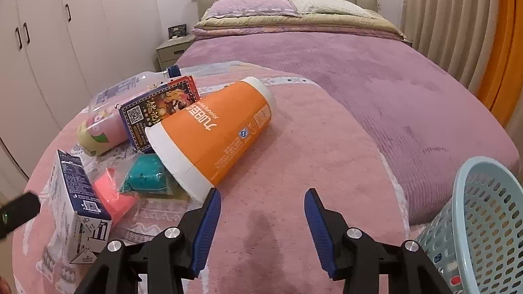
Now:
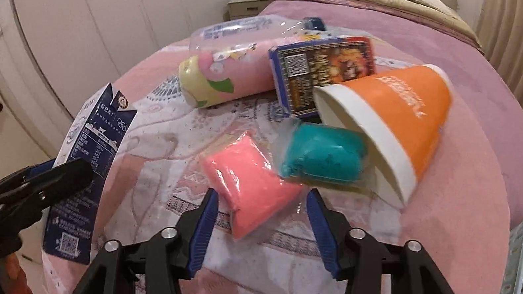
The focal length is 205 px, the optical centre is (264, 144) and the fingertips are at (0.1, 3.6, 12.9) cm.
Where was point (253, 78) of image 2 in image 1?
[117, 129]
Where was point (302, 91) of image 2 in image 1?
[141, 132]
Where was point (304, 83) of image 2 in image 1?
[142, 126]
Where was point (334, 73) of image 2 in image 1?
[163, 113]
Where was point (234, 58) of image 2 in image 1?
[105, 117]
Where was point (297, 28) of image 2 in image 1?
[156, 80]
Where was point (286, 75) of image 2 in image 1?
[129, 124]
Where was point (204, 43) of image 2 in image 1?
[95, 107]
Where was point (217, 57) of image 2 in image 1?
[96, 119]
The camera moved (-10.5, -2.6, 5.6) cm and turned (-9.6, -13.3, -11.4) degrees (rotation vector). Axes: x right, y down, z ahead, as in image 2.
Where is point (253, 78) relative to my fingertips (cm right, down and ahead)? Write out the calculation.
In image 1: (117, 129)
Lens distortion: too large to triangulate
Depth by eye ~ 16.7 cm
Right of the camera ~ -0.9 cm
Down from the camera ~ -5.6 cm
Offset = (right, down, depth) - fingertips = (-0.9, -5.6, 16.7) - (0.1, 3.6, 12.9) = (-1.0, -9.2, 3.8) cm
Between the fingers? no
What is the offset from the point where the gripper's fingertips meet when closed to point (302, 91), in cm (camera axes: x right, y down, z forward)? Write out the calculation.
In image 1: (141, 132)
Lens distortion: too large to triangulate
Depth by eye ~ 15.2 cm
Right of the camera ~ 2.9 cm
Down from the camera ~ -4.1 cm
Offset = (right, down, depth) - fingertips = (2.9, -4.1, 15.2) - (0.1, 3.6, 12.9) = (2.8, -7.7, 2.3) cm
Between the fingers? no
